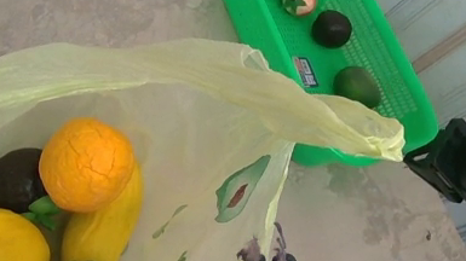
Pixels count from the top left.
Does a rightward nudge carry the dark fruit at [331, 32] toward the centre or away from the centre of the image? Away from the centre.
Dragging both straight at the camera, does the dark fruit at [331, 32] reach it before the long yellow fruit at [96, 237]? No.
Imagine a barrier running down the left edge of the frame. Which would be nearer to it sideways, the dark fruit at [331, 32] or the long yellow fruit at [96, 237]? The long yellow fruit.
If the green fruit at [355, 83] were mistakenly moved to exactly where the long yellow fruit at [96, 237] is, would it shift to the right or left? Left.
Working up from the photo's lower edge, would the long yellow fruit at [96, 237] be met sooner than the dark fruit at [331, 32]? Yes.
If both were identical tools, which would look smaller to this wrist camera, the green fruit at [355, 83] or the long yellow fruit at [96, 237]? The green fruit.
